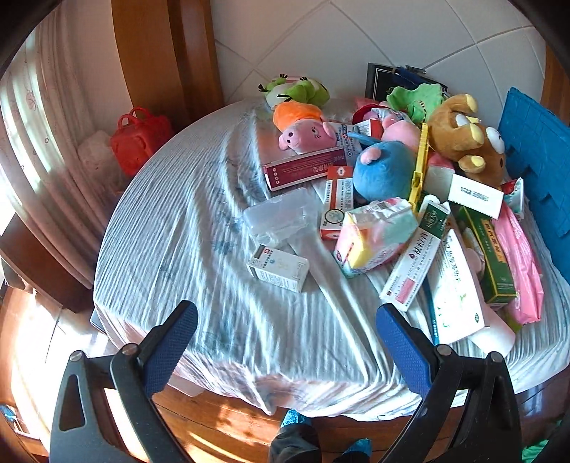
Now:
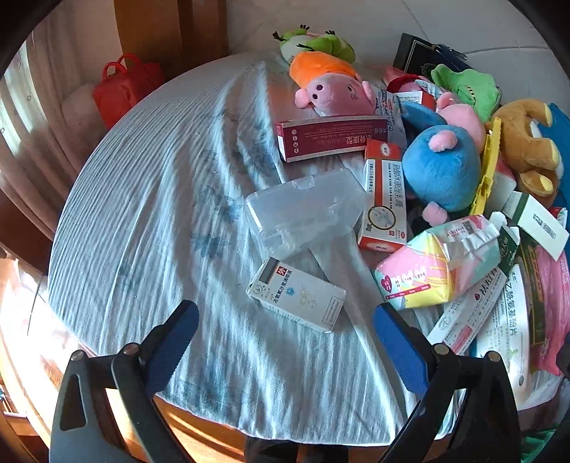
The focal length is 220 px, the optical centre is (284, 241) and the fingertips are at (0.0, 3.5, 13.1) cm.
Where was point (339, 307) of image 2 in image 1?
[304, 269]
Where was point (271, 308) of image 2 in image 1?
[262, 275]
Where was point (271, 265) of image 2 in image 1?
[261, 249]
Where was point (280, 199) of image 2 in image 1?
[264, 210]
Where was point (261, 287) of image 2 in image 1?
[255, 261]
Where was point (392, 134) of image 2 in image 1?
[350, 159]
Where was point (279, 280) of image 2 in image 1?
[265, 256]
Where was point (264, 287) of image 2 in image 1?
[257, 260]
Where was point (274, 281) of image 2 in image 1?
[262, 257]
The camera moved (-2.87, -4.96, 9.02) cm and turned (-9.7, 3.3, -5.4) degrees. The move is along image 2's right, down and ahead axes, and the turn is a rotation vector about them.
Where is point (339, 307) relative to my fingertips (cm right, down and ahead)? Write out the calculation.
In image 1: (304, 269)
Lens distortion: small
Without the rotation = (304, 269) rotated by (9.7, -3.3, 5.4) degrees = (290, 233)
Disparity in y = 233 - 307 = -74 px
Pixels from centre = 233 - 241 = -8 px
Depth = (focal length · move down - pixels from centre · move ahead) / disparity = (220 · (-4.96) - (-8) · 9.02) / (-74) = (-1091.2 - (-72.16)) / (-74) = -1019.04 / (-74) = 13.8 cm
Right of the camera ≈ 3.7 cm
Down from the camera ≈ 4.4 cm
Offset = (right, down, depth) - fingertips = (3.7, 4.4, 13.8) - (0.0, 3.5, 13.1) = (3.7, 0.9, 0.7) cm
If I closed now, would that point be between the fingertips? maybe
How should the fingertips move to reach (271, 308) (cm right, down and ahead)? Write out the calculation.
In image 1: (262, 275)
Lens distortion: small
Without the rotation = (262, 275) rotated by (9.7, -3.3, 5.4) degrees = (248, 235)
Disparity in y = 235 - 308 = -73 px
Pixels from centre = 235 - 241 = -6 px
Depth = (focal length · move down - pixels from centre · move ahead) / disparity = (220 · (-4.96) - (-6) · 9.02) / (-73) = (-1091.2 - (-54.12)) / (-73) = -1037.08 / (-73) = 14.2 cm
Right of the camera ≈ -0.8 cm
Down from the camera ≈ 4.5 cm
Offset = (right, down, depth) - fingertips = (-0.8, 4.5, 14.2) - (0.0, 3.5, 13.1) = (-0.8, 1.0, 1.1) cm
If I closed now, would that point be between the fingertips? maybe
